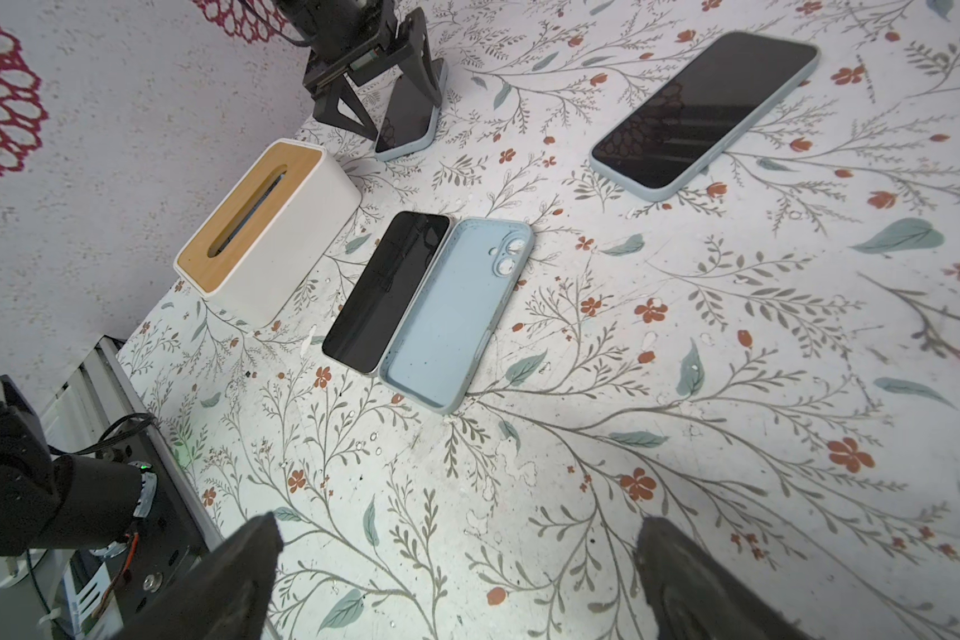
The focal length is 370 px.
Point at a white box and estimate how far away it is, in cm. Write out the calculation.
Position in the image: (277, 254)
Edges: (211, 302), (333, 158)
Size in the image = sqrt((333 - 211)^2 + (302 - 158)^2) = 189 px
Real size: about 17.3 cm
Depth = focal length * real size / size in the image = 370 * 17.3 / 189 = 33.9 cm
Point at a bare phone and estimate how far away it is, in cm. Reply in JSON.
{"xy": [386, 290], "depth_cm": 32.6}
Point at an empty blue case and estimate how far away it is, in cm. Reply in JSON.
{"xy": [452, 313], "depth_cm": 29.3}
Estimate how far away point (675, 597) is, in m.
0.08
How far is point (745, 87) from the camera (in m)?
0.27
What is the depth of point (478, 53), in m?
0.46
